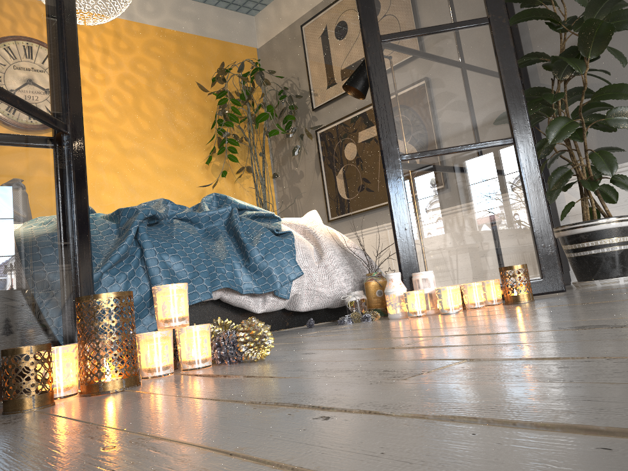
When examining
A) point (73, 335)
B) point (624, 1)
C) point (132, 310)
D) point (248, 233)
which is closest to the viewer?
point (132, 310)

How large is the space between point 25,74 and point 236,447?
118 centimetres

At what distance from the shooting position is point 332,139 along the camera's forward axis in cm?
470

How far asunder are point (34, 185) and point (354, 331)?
103cm

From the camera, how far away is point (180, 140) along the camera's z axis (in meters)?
4.81

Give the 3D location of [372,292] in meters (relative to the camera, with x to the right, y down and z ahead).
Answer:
(0.26, 0.24, 2.48)

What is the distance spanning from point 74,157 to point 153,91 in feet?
11.3

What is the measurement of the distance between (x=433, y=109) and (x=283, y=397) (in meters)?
1.90

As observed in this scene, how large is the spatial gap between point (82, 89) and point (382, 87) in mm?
2875

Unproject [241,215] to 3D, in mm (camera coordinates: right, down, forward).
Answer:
(-363, -101, 2821)

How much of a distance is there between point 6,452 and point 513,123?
2200 millimetres

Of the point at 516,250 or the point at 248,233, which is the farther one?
the point at 248,233

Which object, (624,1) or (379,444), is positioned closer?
(379,444)

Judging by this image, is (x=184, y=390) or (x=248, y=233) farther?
(x=248, y=233)

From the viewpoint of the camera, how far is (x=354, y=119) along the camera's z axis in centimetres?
449

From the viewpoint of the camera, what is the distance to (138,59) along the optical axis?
4687 mm

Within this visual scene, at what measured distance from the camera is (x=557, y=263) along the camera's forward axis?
229cm

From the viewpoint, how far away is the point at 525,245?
2326 mm

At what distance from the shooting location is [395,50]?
97.0 inches

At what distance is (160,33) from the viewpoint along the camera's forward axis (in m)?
4.86

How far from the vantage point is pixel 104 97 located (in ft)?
14.6

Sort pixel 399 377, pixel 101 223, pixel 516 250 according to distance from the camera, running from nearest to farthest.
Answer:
pixel 399 377
pixel 101 223
pixel 516 250

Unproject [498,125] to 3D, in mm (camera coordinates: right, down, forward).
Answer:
(787, -471, 2383)
